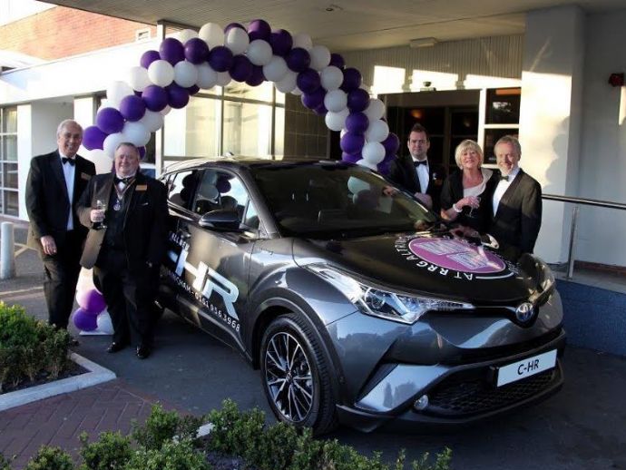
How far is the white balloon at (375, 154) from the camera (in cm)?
709.4
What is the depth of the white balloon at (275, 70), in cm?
670.3
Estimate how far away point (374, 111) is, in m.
7.258
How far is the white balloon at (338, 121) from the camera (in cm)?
722.3
